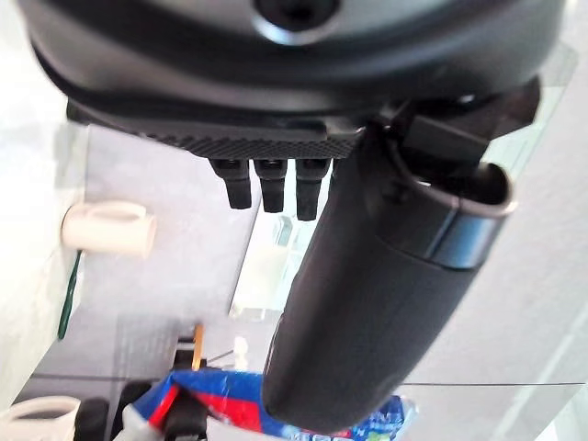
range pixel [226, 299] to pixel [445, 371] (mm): 630
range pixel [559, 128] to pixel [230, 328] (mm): 830
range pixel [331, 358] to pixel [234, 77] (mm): 68
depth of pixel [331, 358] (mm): 74
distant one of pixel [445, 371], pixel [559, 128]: pixel [445, 371]
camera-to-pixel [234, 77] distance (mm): 42
